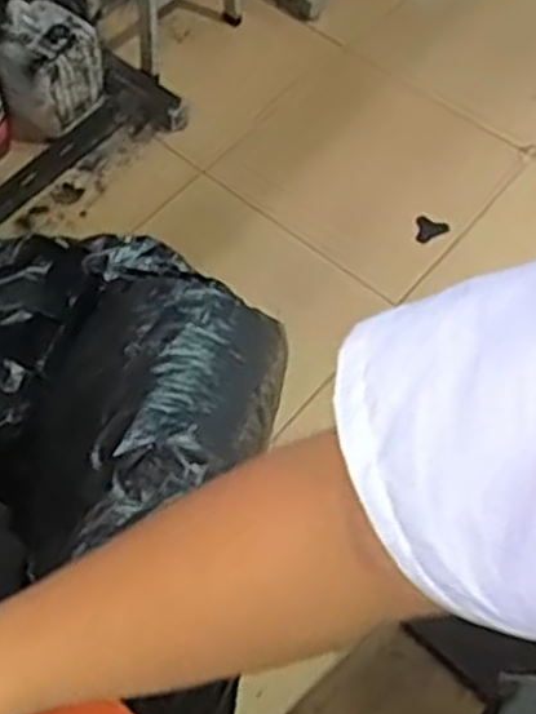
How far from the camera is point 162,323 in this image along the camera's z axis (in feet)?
2.640

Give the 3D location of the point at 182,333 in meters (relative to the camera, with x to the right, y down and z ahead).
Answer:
(-0.073, -0.021, 0.781)

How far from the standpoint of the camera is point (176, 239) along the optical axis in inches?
75.73

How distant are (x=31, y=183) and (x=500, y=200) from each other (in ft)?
3.153

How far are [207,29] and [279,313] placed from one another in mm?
687

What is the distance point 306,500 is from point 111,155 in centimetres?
162.2

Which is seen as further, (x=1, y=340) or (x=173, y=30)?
(x=173, y=30)

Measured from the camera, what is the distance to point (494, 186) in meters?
1.916

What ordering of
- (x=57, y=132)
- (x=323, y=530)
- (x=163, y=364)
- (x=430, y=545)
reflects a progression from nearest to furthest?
(x=430, y=545), (x=323, y=530), (x=163, y=364), (x=57, y=132)

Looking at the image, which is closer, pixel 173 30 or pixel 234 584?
pixel 234 584

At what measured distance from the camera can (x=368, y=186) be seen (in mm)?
1940

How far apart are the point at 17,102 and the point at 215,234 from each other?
48.7 cm

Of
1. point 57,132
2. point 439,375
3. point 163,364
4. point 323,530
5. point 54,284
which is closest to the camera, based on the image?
point 439,375

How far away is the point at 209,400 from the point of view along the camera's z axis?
2.247 feet

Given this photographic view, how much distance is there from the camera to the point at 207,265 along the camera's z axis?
1.936 metres

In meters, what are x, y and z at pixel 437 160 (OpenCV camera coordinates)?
(0.356, -0.418, 1.955)

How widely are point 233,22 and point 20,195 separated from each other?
659 millimetres

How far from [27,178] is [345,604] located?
160.6 centimetres

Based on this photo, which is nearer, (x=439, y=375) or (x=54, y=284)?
(x=439, y=375)

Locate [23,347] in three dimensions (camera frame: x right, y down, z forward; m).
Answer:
(-0.291, -0.012, 1.088)

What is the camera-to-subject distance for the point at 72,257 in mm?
1075

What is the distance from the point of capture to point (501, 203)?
6.176 ft

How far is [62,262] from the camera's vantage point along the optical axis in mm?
1078
